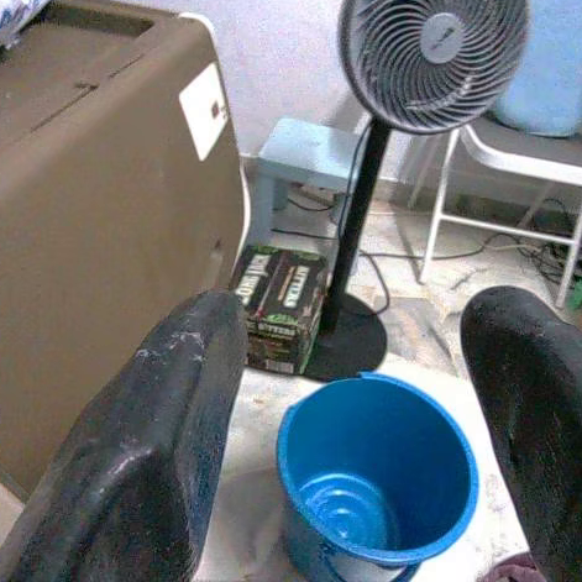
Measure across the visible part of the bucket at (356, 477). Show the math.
Real size ≈ 27.2 cm
Opposite edges: (279, 477), (477, 477)
Size in pixels = 477 − 279 = 198 px
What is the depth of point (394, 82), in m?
0.69
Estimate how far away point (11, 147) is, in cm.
21.2
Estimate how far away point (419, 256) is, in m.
1.48
